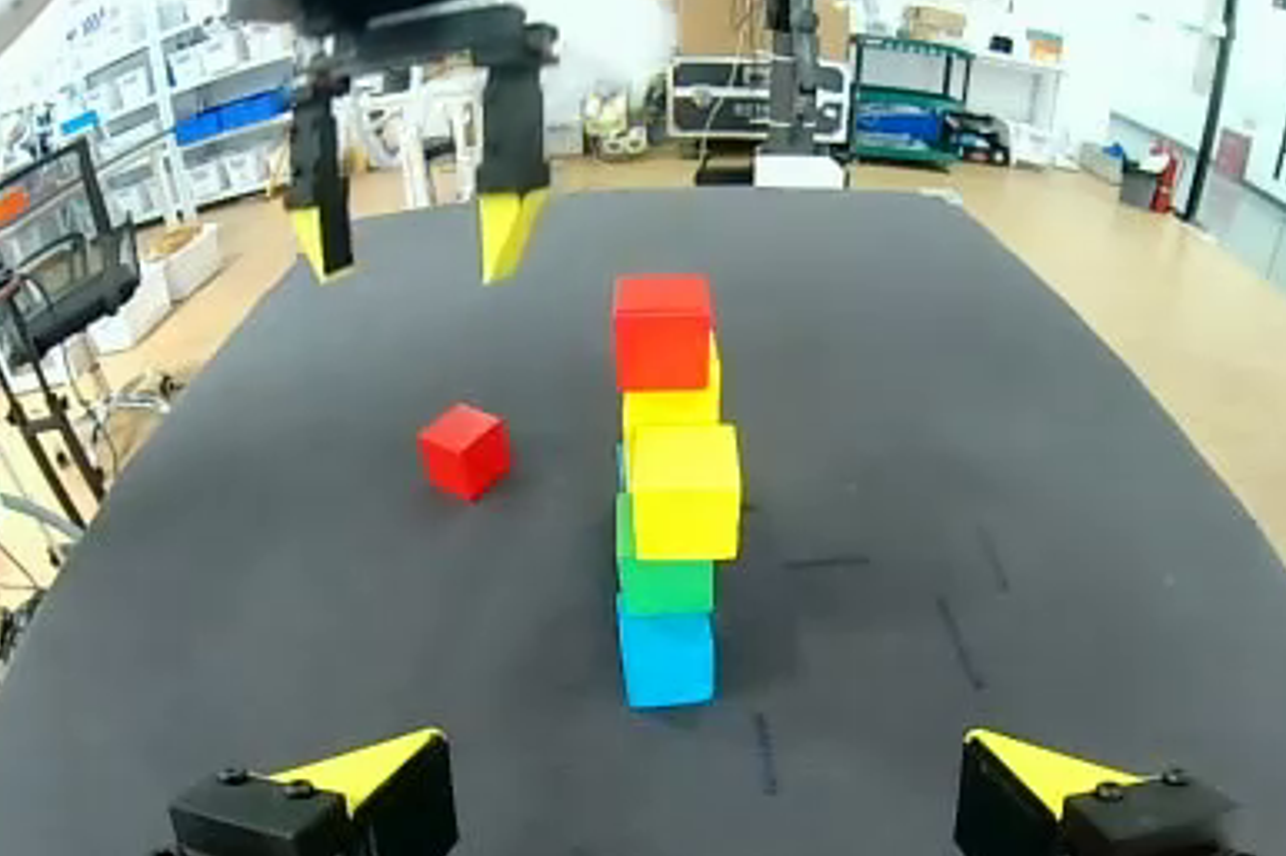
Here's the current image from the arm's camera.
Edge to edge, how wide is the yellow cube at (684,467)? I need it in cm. I'd say 3.1 cm.
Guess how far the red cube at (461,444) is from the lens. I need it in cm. The red cube at (461,444) sits about 30.5 cm away.
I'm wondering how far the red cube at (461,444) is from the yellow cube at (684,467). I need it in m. ~0.152 m
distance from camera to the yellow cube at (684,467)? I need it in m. Depth: 0.201 m.
